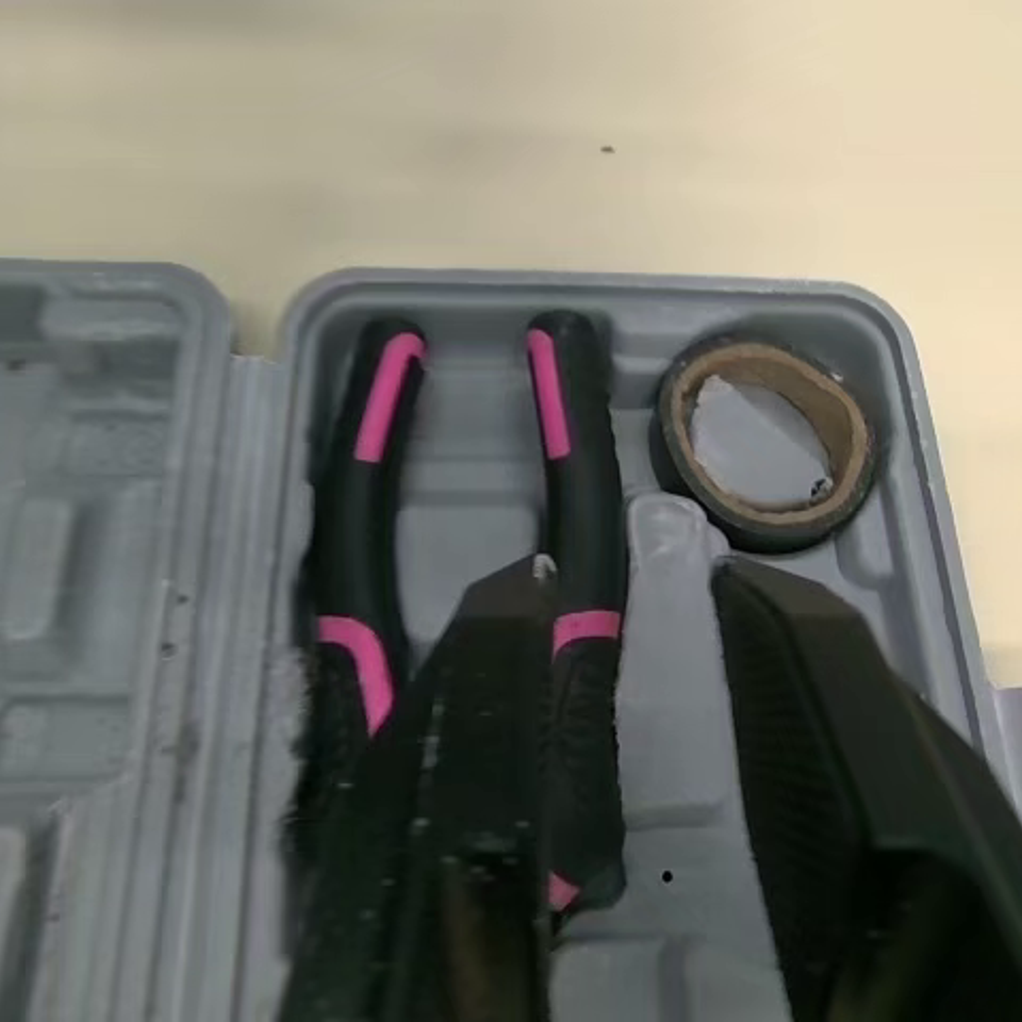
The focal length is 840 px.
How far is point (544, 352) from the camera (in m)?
0.153
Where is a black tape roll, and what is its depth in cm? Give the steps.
Position in the image: (744, 360)
Endpoints: (671, 368), (849, 518)
Size in pixels = √((849 − 671)² + (518 − 368)²) = 233 px
Real size ≈ 4.3 cm
Distance = focal length × real size ÷ size in pixels = 840 × 4.3 ÷ 233 = 15.5 cm
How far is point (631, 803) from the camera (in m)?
0.130
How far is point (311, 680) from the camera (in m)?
0.131
